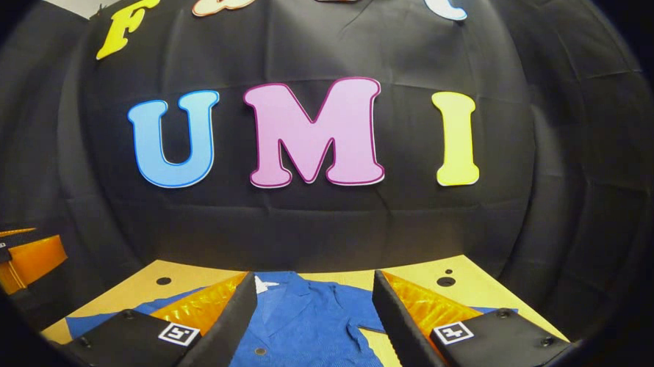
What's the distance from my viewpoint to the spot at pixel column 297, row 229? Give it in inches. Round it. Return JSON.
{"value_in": 27}
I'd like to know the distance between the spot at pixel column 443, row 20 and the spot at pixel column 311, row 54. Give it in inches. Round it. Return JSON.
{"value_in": 21}
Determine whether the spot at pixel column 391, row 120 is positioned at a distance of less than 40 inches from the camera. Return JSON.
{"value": true}
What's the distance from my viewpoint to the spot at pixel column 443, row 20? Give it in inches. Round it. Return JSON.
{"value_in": 22}
